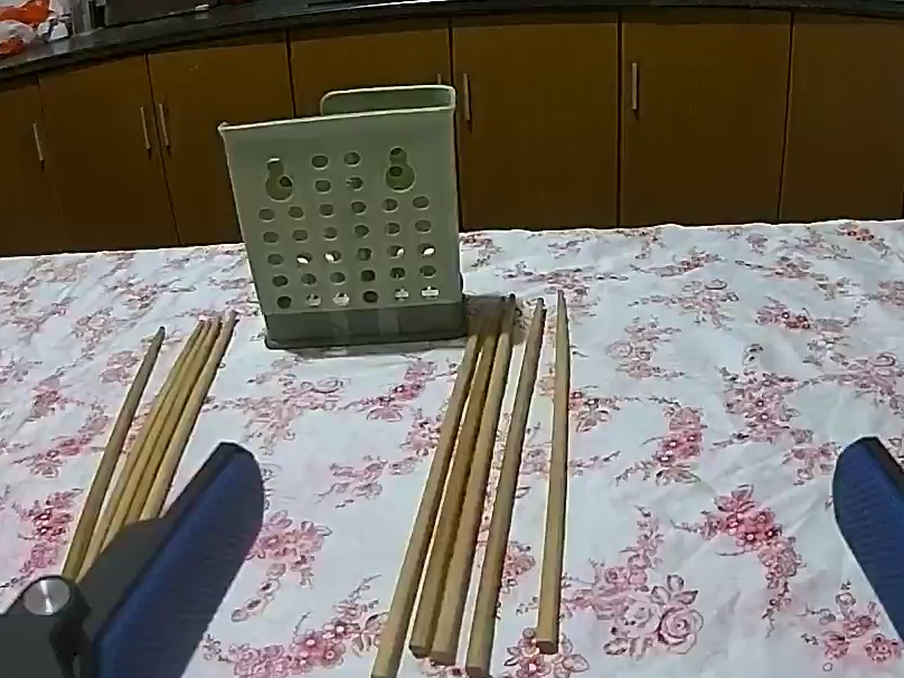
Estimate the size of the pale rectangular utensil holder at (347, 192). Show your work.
Actual span ≈ 16.0 cm
Opposite edges: (336, 92), (353, 345)
Span in the image = √((353 − 336)² + (345 − 92)²) = 254 px
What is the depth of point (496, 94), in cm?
154.8
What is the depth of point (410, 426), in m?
0.342
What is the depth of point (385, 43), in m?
1.479
